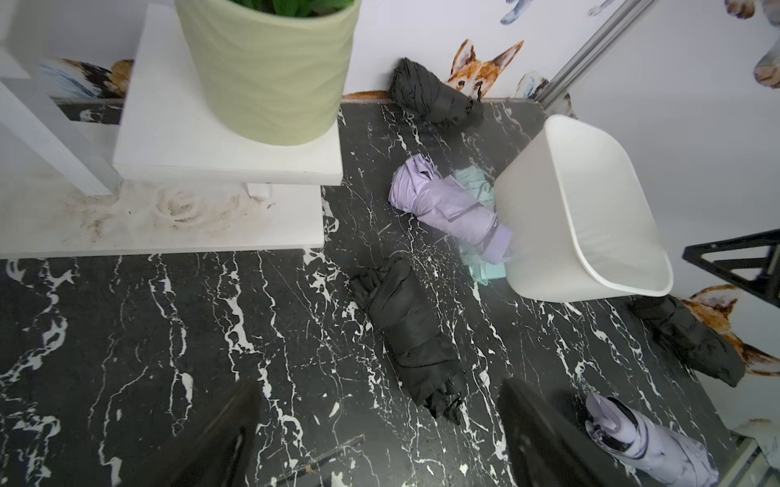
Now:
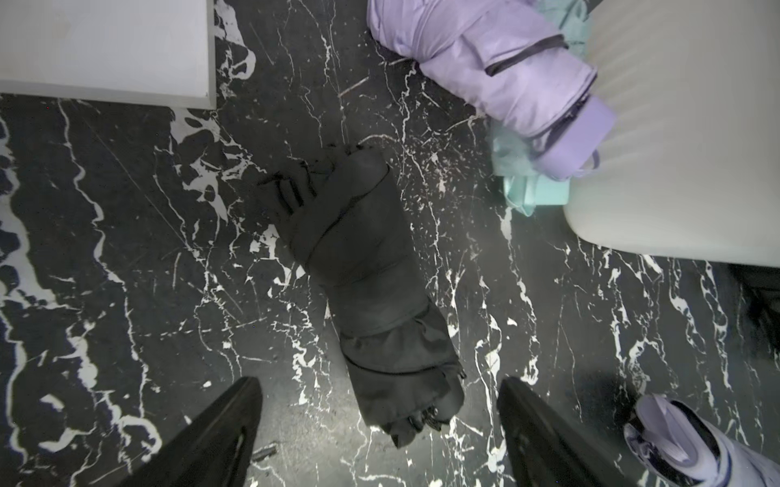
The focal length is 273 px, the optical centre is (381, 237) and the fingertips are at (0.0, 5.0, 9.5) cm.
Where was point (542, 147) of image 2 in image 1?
[482, 249]
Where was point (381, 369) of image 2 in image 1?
[422, 364]
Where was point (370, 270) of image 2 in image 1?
[410, 314]
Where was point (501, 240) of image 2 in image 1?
[474, 301]
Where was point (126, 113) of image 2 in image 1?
[284, 253]
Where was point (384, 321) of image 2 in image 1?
[419, 339]
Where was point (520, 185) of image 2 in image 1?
[477, 268]
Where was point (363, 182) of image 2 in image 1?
[403, 273]
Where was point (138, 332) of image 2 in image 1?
[290, 364]
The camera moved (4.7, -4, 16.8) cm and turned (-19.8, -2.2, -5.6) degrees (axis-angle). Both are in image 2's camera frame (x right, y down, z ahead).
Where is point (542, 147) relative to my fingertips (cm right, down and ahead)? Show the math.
In image 1: (482, 249)
Lens distortion: small
Without the rotation = (482, 249) rotated by (19.8, 2.2, 5.6) degrees = (502, 163)
Shift in x = 502 - 542 = -40 px
Pixels from centre = 502 - 381 = 121 px
Depth = (focal length * move right - pixels from centre * move ahead) / shift = (273 * 4.7 - 121 * 16.8) / (-40) = (1283.1 - 2032.8) / (-40) = -749.7 / (-40) = 18.7 cm
Right of the camera ≈ 11.0 cm
Down from the camera ≈ -5.9 cm
Offset = (right, down, depth) - fingertips = (11.0, -5.9, 18.7) - (0.0, 5.0, 9.5) = (11.0, -10.9, 9.2) cm
Would the fingertips close on that exact spot? no
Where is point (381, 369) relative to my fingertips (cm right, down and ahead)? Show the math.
In image 1: (422, 364)
Lens distortion: small
Without the rotation = (422, 364) rotated by (19.8, 2.2, 5.6) degrees = (421, 266)
Shift in y = 266 - 369 = -103 px
Pixels from centre = 266 - 237 = 29 px
Depth = (focal length * move down - pixels from centre * move ahead) / shift = (273 * (-4) - 29 * 16.8) / (-103) = (-1092 - 487.2) / (-103) = -1579.2 / (-103) = 15.3 cm
Right of the camera ≈ 0.0 cm
Down from the camera ≈ 6.9 cm
Offset = (right, down, depth) - fingertips = (0.0, 6.9, 15.3) - (0.0, 5.0, 9.5) = (0.0, 1.9, 5.8) cm
Would the fingertips close on that exact spot? no
